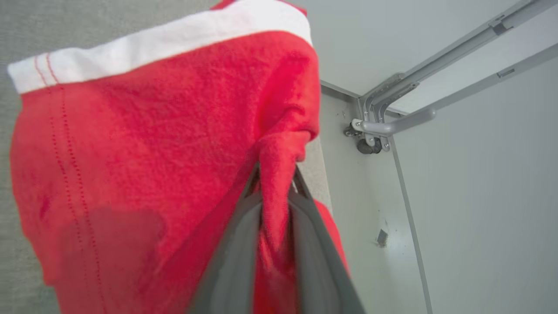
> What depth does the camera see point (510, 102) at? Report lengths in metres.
About 0.516 metres.
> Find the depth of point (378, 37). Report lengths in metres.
About 0.597 metres.
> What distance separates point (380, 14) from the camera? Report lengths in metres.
About 0.541 metres.
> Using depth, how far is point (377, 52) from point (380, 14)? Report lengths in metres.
About 0.123 metres.
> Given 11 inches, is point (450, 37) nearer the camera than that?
No.
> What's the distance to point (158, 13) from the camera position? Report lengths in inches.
About 7.2 inches.
